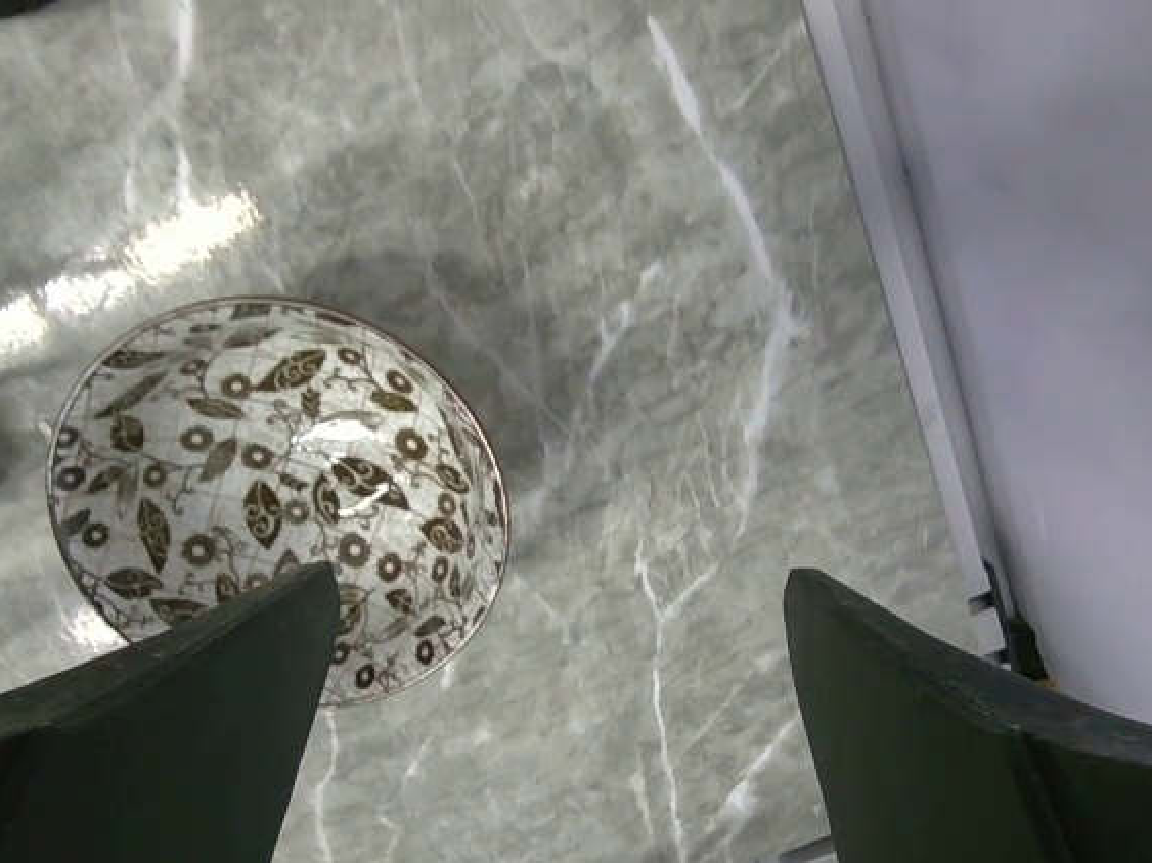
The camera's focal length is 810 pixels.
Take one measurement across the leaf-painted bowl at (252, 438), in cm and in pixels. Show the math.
True size ≈ 11.6 cm
Opposite edges: (60, 420), (504, 563)
Size in the image = sqrt((504 - 60)^2 + (563 - 420)^2) = 466 px
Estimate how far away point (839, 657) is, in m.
0.12
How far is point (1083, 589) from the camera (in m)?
0.29
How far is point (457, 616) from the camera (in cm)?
22.9
